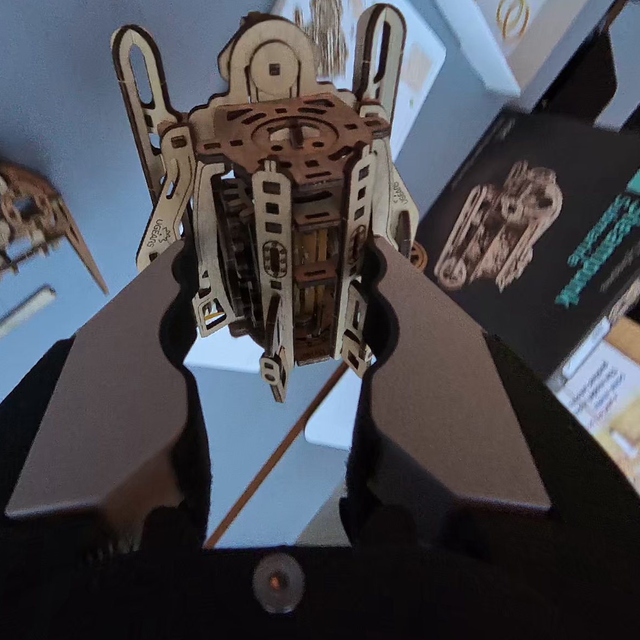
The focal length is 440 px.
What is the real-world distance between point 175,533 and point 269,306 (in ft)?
0.26

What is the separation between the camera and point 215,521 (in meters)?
0.51

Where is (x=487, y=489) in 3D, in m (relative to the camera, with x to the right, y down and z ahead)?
(0.024, 0.024, 0.069)

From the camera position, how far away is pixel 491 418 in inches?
3.11

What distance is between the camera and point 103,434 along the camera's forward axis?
0.07 m

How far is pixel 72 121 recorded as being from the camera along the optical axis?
209 millimetres

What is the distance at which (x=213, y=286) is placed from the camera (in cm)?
14.7

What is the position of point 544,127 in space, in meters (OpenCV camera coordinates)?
(0.187, -0.164, 0.371)

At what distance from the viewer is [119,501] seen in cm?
6.4

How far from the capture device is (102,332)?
9.1cm

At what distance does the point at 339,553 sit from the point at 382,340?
2.10 inches

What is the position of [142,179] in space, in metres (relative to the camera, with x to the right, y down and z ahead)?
(-0.107, -0.084, 0.246)

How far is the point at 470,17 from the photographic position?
11.47 inches

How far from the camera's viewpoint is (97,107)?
0.696 ft
